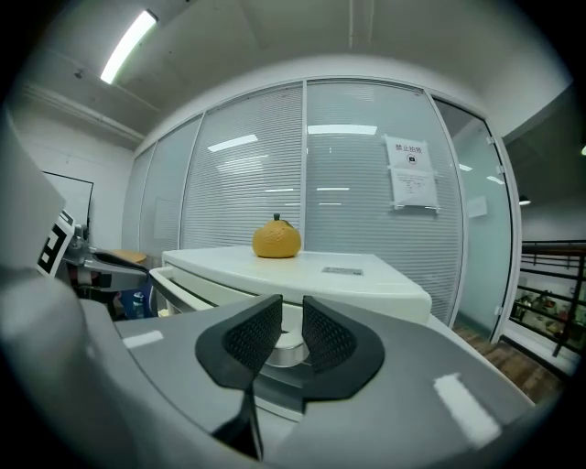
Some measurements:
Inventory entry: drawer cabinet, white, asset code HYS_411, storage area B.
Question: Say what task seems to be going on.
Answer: The gripper seems to be reaching towards the white unit, perhaps to open or close a drawer or to handle the object on top.

Question: depth of the surface at (346, 154)
Report lengths in cm. Roughly is fine.
Answer: 74 cm.

Question: Given the surface at (277, 133) and the surface at (408, 152), return the one closer to the camera.
Answer: The surface at (408, 152).

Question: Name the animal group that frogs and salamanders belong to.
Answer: Frogs and salamanders are amphibians.

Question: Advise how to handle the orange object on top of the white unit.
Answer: Grip it gently around its sides.

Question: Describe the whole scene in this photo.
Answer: A gripper with black, textured fingers points towards a white cabinet-like unit with an orange, fruit-like object on top. Behind it is a glass partition with blinds and two paper notices, and a long light is lit on the ceiling. A railing is visible on the right side.

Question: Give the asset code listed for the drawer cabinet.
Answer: The asset code is HYS_411.

Question: How far away does the point at (286, 353) sit from the point where this was shot in cm? Roughly is fine.
Answer: 8 cm.

